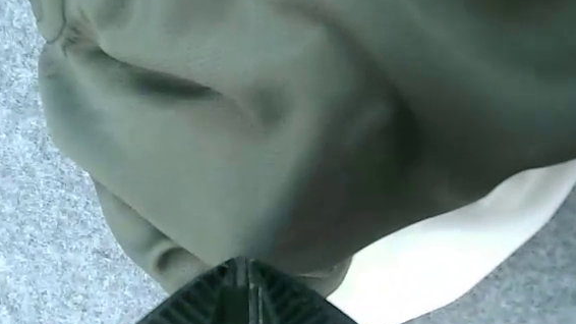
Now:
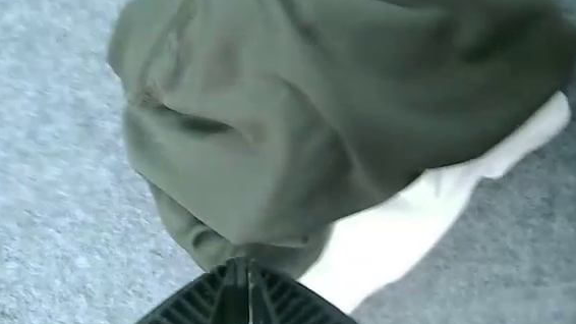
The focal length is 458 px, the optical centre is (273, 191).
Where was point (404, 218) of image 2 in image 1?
[469, 226]
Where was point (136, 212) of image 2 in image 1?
[72, 199]
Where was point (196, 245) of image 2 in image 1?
[162, 266]
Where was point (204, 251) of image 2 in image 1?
[172, 274]
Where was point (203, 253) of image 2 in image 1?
[171, 277]
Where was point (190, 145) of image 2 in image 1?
[147, 116]
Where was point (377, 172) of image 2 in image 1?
[459, 171]
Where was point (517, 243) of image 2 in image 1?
out of view
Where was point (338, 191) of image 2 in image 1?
[389, 196]
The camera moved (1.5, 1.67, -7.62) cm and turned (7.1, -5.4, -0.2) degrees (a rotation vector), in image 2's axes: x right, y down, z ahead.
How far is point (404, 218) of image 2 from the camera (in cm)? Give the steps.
In image 1: (469, 226)
Lens distortion: small
Without the rotation = (469, 226) rotated by (-7.1, 5.4, 0.2) degrees = (526, 288)
Parallax in x = 526 - 404 = 122 px
Pixels from centre = 526 - 273 = 253 px
Depth = (focal length * move right - pixels from centre * move ahead) / parallax = (458 * 1.5 - 253 * (-7.62)) / 122 = (687 - (-1927.86)) / 122 = 2614.86 / 122 = 21.4 cm
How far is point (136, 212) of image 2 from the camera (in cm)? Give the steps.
In image 1: (72, 199)
Lens distortion: small
Without the rotation = (72, 199) rotated by (-7.1, 5.4, 0.2) degrees = (120, 254)
Parallax in y = 254 - 212 = 42 px
Pixels from centre = 254 - 191 = 63 px
Depth = (focal length * move down - pixels from centre * move ahead) / parallax = (458 * 1.67 - 63 * (-7.62)) / 42 = (764.86 - (-480.06)) / 42 = 1244.92 / 42 = 29.6 cm
